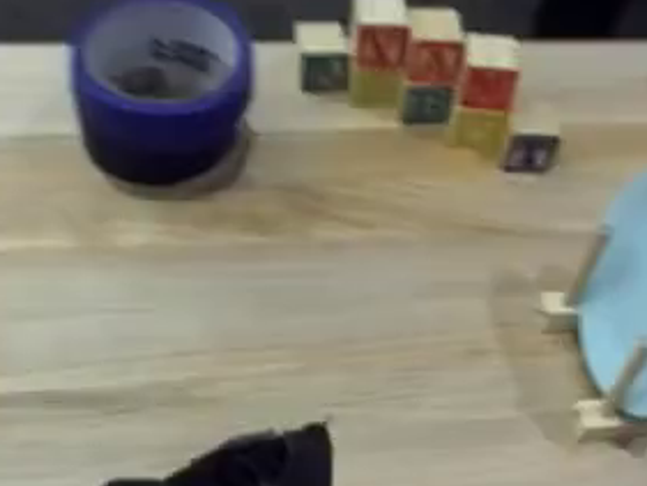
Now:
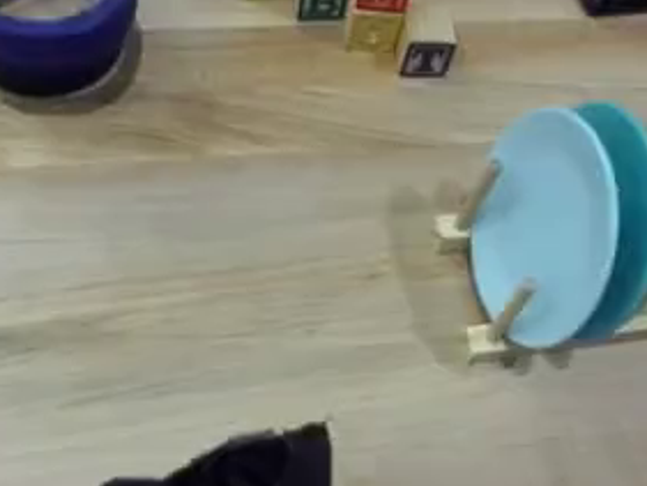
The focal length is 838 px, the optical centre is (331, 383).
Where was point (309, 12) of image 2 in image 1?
[414, 115]
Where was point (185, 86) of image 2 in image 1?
[290, 178]
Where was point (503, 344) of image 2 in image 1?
[617, 419]
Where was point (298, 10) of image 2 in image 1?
[403, 114]
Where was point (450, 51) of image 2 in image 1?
[552, 145]
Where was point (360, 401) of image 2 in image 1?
[461, 477]
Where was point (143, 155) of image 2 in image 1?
[247, 237]
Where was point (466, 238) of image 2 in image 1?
[573, 314]
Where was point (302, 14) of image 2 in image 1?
[407, 118]
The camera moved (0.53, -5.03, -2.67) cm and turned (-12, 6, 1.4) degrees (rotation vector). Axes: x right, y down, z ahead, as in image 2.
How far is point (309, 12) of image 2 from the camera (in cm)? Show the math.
In image 1: (414, 115)
Lens distortion: small
Corrected for the turn = (414, 115) rotated by (12, -6, -1.4) degrees = (320, -95)
Shift in y = -95 - 12 = -107 px
Pixels from centre = -95 - 383 = -478 px
Depth = (focal length · move down - pixels from centre · move ahead) / shift = (838 · (-5.03) - (-478) · (-2.67)) / (-107) = (-4215.14 - 1276.26) / (-107) = -5491.4 / (-107) = 51.3 cm
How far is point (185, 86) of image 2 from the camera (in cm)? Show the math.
In image 1: (290, 178)
Lens distortion: small
Corrected for the turn = (290, 178) rotated by (12, -6, -1.4) degrees = (186, -23)
Shift in y = -23 - 86 = -109 px
Pixels from centre = -23 - 383 = -406 px
Depth = (focal length · move down - pixels from centre · move ahead) / shift = (838 · (-5.03) - (-406) · (-2.67)) / (-109) = (-4215.14 - 1084.02) / (-109) = -5299.16 / (-109) = 48.6 cm
